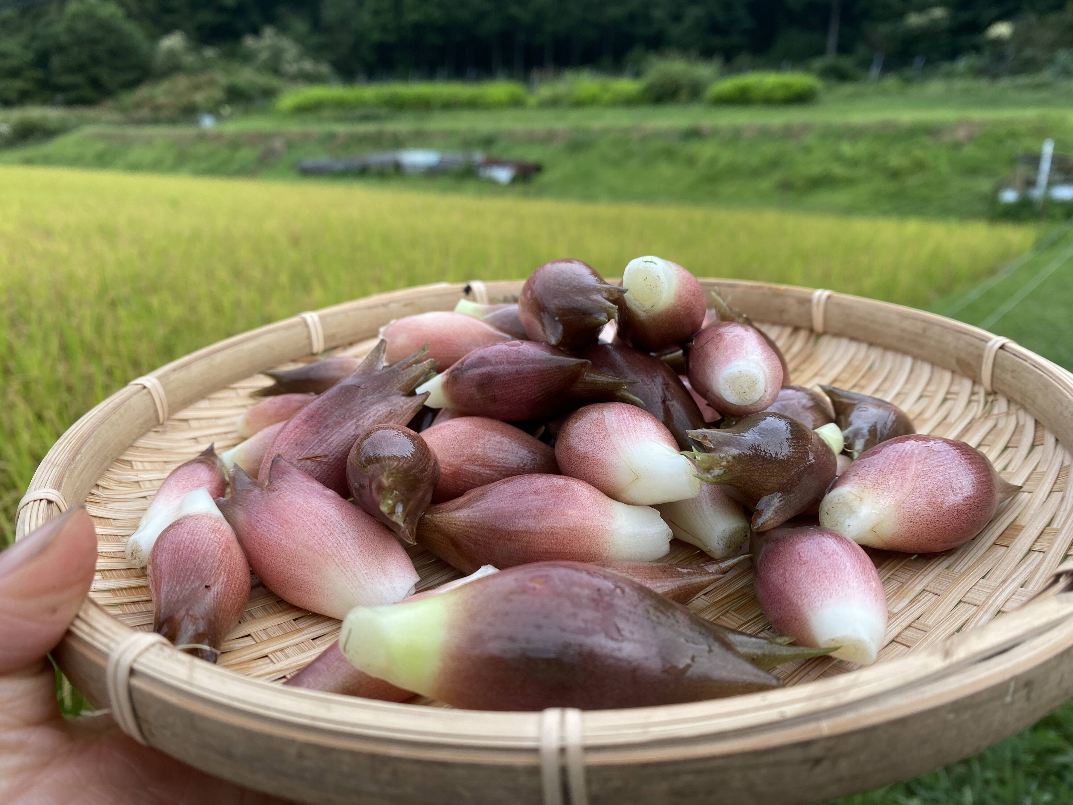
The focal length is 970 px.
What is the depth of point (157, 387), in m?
0.252
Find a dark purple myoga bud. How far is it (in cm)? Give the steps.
Pixel: (548, 645)
Opposite edges: (342, 635), (774, 677)
Span in pixels = √((774 - 342)² + (677 - 635)²) = 434 px
Actual span ≈ 8.1 cm
Distance = focal length × actual span / span in pixels = 970 × 8.1 / 434 = 18.1 cm
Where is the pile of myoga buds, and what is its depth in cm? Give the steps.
Pixel: (558, 501)
Opposite edges: (133, 533), (1015, 488)
Span in pixels = √((1015 - 133)² + (533 - 488)²) = 883 px
Actual span ≈ 19.3 cm
Distance = focal length × actual span / span in pixels = 970 × 19.3 / 883 = 21.2 cm
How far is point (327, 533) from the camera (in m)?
0.208
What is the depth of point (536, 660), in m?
0.180
